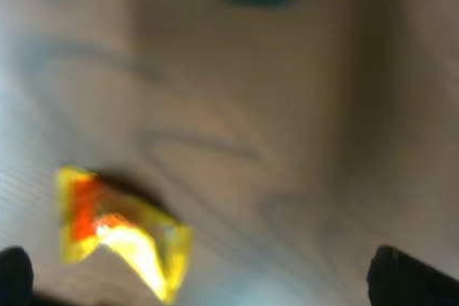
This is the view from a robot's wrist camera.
Measured sideways from the fingers, the position of the yellow packet is 2.3 inches left.
The gripper's remaining advance to be level with the yellow packet is 4.9 inches.
